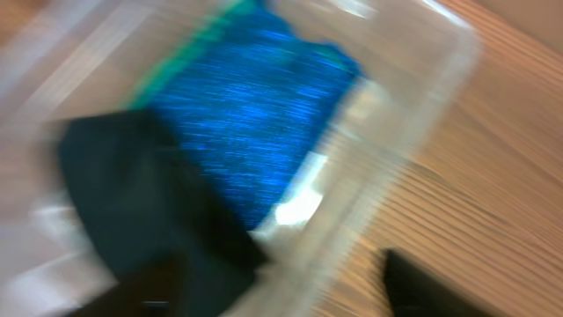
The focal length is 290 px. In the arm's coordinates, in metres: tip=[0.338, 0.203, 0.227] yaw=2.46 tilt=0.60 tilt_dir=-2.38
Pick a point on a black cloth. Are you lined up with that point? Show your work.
Black cloth: pixel (153, 212)
Going straight down, the gripper lands at: (262, 224)
Gap right in the picture ≈ -0.099 m
Gap up in the picture ≈ 0.011 m
Picture right, in the arm's axes = (cos(yaw), sin(yaw)) = (cos(2.46), sin(2.46)) = (-0.777, 0.630)
Picture up, in the arm's axes = (-sin(yaw), cos(yaw)) = (-0.630, -0.777)
Move = gap right × picture right + gap up × picture up = -0.099 × (-0.777, 0.630) + 0.011 × (-0.630, -0.777) = (0.070, -0.071) m
Target = tip + move = (0.338, 0.203) + (0.070, -0.071) = (0.408, 0.132) m
Length of the move = √(0.070² + (-0.071)²) = 0.100 m
Lined up (within 0.02 m)? 0.100 ≥ 0.02, so no
